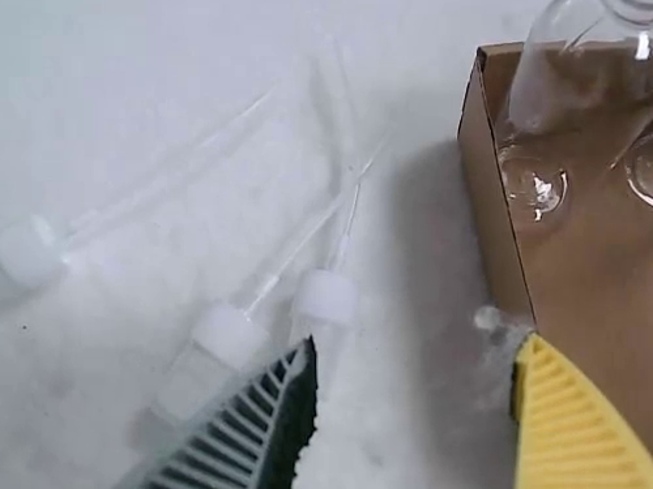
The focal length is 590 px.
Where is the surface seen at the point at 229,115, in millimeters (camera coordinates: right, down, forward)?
(-40, -53, 246)

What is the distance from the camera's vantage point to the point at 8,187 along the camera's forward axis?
236mm

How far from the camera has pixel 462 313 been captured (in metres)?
0.208

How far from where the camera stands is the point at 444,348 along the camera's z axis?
203 millimetres

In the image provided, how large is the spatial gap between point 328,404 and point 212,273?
0.211ft

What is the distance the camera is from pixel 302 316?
8.06 inches

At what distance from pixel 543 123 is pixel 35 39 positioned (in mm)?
218

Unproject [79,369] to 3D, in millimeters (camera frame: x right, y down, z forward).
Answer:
(-84, 43, 207)

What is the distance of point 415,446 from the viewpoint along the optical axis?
19.1cm

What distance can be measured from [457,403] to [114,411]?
115 mm

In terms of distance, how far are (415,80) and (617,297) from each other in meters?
0.119

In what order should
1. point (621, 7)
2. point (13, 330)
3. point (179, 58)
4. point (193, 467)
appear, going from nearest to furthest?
point (193, 467) < point (621, 7) < point (13, 330) < point (179, 58)

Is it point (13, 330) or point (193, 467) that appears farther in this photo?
point (13, 330)

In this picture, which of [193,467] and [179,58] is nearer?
[193,467]

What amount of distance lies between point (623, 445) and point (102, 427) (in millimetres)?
164

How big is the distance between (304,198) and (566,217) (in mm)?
99

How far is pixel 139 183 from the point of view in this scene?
0.235 m

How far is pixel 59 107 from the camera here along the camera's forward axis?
25.1cm

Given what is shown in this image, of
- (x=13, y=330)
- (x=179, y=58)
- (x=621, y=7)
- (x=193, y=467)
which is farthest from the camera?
(x=179, y=58)

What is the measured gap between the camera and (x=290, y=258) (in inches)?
8.64

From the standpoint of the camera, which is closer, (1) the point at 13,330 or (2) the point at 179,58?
(1) the point at 13,330

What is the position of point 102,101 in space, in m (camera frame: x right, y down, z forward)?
(-0.093, -0.060, 0.252)

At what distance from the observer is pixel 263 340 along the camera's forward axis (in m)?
0.206
